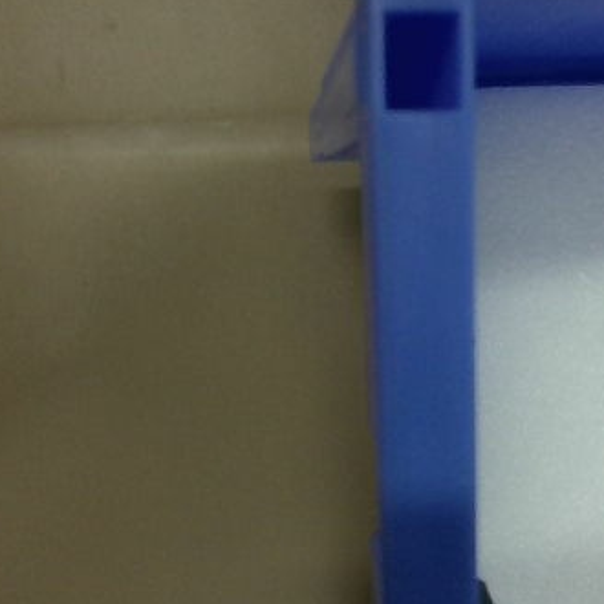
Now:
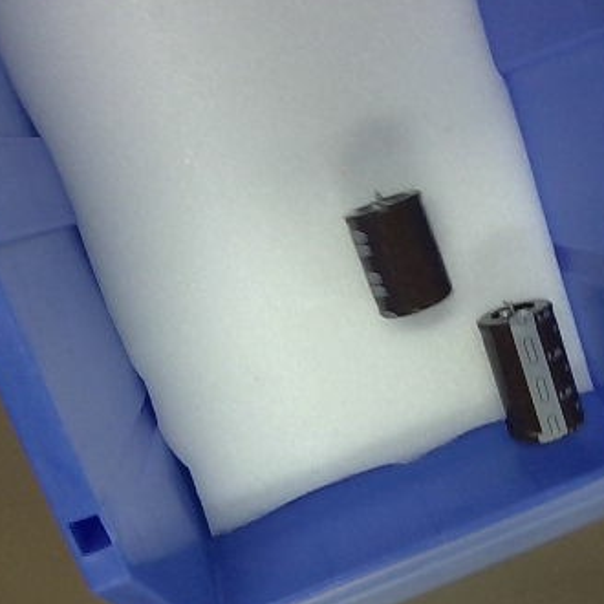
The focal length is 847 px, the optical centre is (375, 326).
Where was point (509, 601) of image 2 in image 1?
out of view
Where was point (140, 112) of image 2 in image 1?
hidden
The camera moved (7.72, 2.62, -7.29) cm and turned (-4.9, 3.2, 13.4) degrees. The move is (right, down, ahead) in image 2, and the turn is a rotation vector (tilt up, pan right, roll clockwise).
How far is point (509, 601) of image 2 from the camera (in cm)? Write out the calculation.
Match in image 1: out of view, so can't triangulate
Depth by eye ≈ 40.4 cm
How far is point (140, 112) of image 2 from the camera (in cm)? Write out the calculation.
Match in image 1: hidden, so can't triangulate
Depth by eye ≈ 31.3 cm
